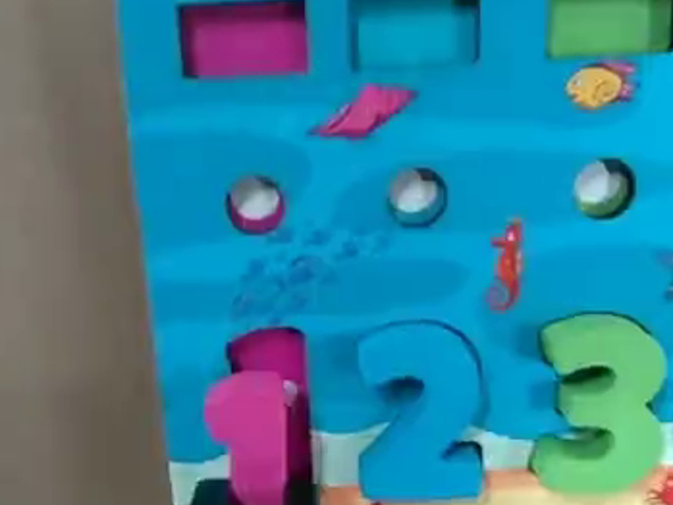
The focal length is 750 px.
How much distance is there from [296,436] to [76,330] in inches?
2.17

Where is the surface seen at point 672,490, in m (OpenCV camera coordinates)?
(0.073, 0.052, 0.164)

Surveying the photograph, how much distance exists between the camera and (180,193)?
145 mm

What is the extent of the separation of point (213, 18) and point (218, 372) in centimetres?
7.0

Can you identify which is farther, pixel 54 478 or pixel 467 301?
pixel 54 478

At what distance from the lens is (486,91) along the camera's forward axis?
0.141 metres

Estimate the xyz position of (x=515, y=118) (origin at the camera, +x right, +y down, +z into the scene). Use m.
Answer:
(0.033, -0.025, 0.142)

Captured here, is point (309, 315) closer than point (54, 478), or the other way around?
point (309, 315)

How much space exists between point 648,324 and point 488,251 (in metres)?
0.037

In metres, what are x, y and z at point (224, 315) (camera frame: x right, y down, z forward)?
(-0.023, 0.013, 0.151)

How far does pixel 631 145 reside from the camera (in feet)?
0.473

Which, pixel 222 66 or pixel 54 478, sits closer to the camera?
pixel 222 66

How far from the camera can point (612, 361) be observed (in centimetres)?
15.3

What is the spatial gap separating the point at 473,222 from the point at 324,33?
46 mm

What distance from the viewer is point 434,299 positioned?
151mm

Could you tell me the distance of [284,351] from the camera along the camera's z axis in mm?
154

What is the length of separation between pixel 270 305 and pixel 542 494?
74mm

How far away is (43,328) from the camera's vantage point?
0.534 ft

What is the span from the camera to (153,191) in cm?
14.5

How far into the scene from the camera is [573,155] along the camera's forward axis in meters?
0.144
